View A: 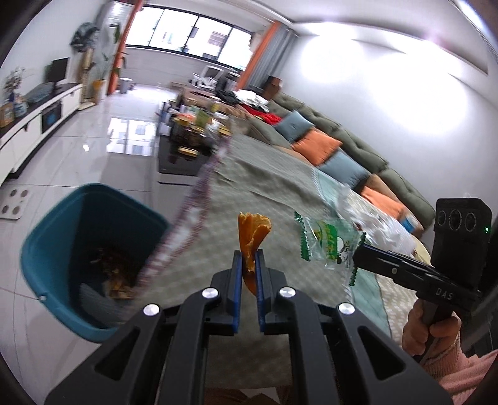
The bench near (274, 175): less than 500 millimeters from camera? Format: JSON {"value": true}
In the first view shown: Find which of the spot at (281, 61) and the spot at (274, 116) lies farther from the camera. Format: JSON {"value": "spot at (281, 61)"}
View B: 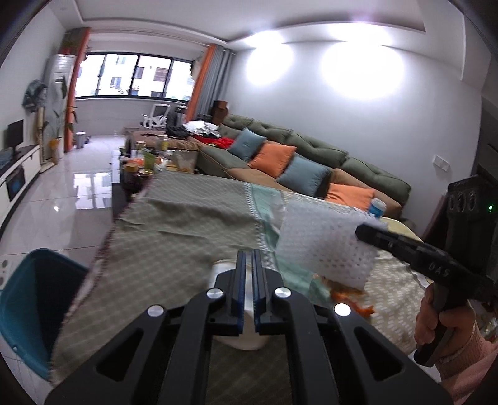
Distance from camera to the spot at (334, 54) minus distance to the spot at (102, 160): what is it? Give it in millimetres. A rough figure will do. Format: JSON {"value_mm": -471}
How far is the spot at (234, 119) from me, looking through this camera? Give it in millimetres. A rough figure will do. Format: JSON {"value_mm": 2754}
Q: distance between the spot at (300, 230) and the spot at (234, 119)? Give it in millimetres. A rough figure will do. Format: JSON {"value_mm": 2912}
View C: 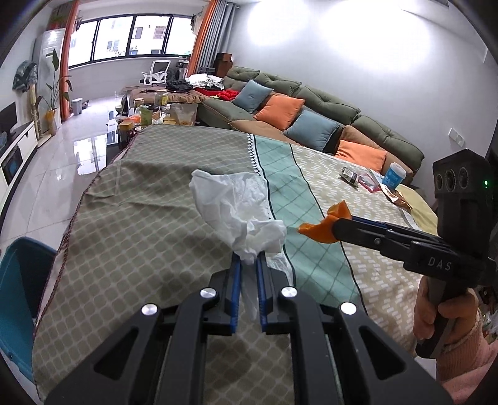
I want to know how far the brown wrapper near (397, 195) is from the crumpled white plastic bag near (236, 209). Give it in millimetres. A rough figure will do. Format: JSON {"value_mm": 511}
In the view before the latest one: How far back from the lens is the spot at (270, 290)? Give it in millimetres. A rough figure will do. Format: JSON {"value_mm": 84}
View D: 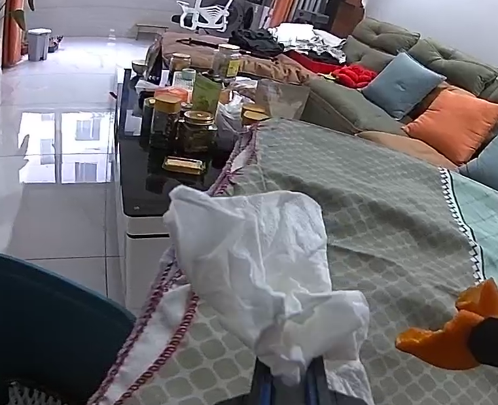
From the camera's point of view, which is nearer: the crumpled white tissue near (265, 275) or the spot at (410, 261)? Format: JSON {"value": "crumpled white tissue near (265, 275)"}
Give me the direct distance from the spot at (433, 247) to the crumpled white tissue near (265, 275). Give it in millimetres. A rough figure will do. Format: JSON {"value_mm": 233}
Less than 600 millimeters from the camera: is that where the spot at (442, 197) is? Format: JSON {"value": true}
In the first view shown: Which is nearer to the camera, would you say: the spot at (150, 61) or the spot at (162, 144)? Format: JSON {"value": "spot at (162, 144)"}
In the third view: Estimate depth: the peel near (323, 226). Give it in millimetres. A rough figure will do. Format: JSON {"value_mm": 164}
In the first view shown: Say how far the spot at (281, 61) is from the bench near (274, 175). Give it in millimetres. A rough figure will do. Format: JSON {"value_mm": 3843}
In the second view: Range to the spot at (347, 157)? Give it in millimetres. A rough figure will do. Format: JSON {"value_mm": 1650}
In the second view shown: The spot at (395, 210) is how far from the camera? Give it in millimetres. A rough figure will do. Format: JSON {"value_mm": 1165}
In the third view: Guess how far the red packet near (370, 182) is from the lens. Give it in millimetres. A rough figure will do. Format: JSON {"value_mm": 409}
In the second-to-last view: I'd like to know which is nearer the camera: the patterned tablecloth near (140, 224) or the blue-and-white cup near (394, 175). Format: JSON {"value": "patterned tablecloth"}
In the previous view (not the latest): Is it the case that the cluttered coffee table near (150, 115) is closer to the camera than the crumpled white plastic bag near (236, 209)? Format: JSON {"value": false}
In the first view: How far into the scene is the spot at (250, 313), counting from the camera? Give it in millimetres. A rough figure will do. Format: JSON {"value_mm": 138}
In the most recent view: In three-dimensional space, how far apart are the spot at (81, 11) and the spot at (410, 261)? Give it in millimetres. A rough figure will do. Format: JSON {"value_mm": 4569}
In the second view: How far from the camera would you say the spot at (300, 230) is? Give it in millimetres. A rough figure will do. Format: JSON {"value_mm": 214}
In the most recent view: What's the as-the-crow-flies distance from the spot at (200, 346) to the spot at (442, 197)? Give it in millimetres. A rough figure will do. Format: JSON {"value_mm": 314}
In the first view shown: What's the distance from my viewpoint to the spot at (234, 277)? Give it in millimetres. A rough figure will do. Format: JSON {"value_mm": 89}
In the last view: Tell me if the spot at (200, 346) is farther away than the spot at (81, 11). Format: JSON {"value": false}
